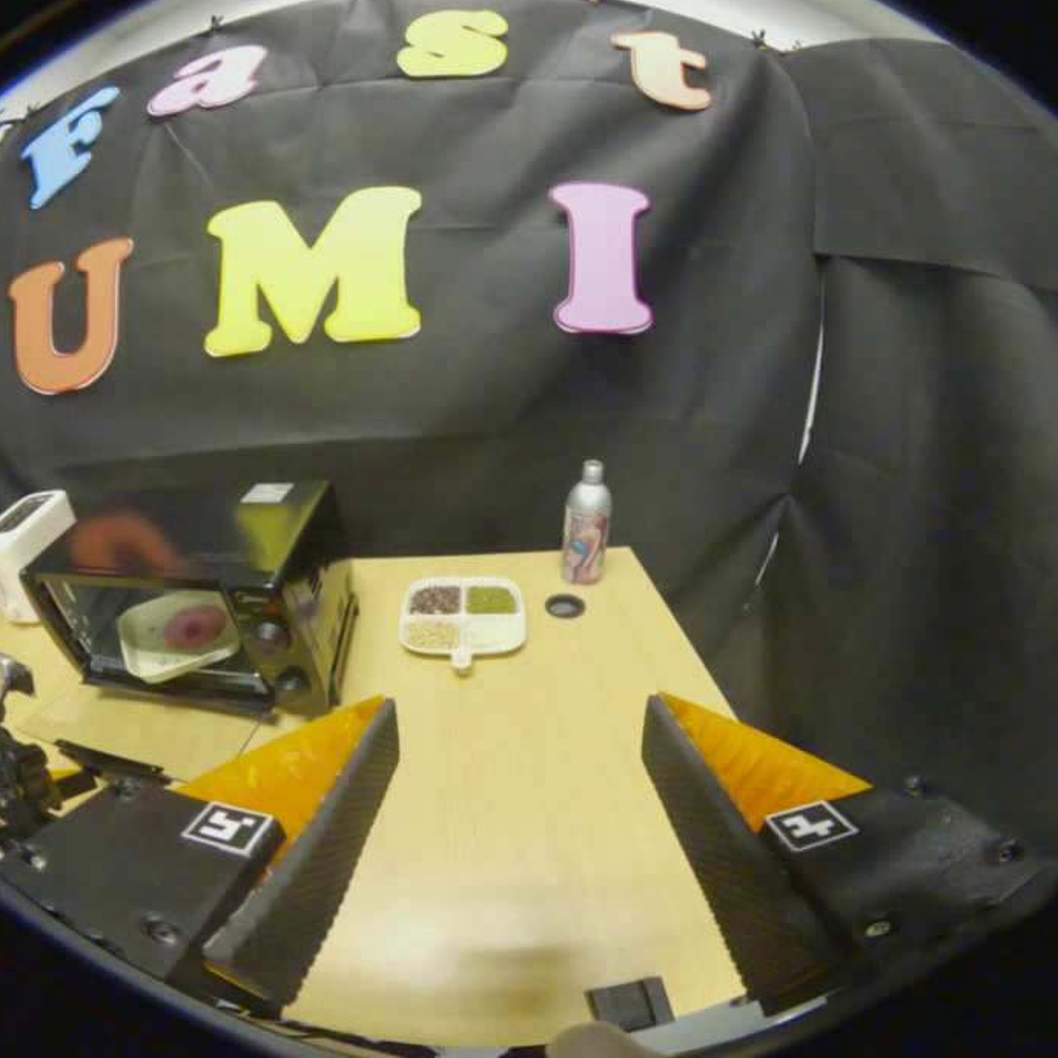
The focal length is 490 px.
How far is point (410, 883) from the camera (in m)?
0.280
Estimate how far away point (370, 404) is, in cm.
73.2
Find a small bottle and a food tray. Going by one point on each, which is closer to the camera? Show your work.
Small bottle: pixel (587, 510), depth ≈ 65.4 cm
Food tray: pixel (490, 633), depth ≈ 57.9 cm
Compare the depths: 57.9 < 65.4
Closer: food tray
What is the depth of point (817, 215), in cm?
62.6
